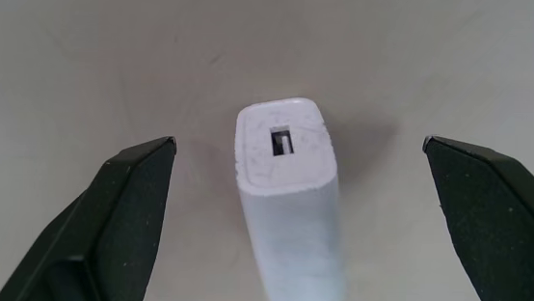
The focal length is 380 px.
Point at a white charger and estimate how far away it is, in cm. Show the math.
Location: (293, 217)
Endpoints: (243, 212), (338, 203)
Size in the image = √((338 − 243)² + (212 − 203)²) = 95 px
Physical size ≈ 2.2 cm
Depth = focal length × physical size / size in the image = 380 × 2.2 / 95 = 8.8 cm
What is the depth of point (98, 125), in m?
0.107
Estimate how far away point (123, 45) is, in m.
0.097
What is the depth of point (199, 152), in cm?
11.2
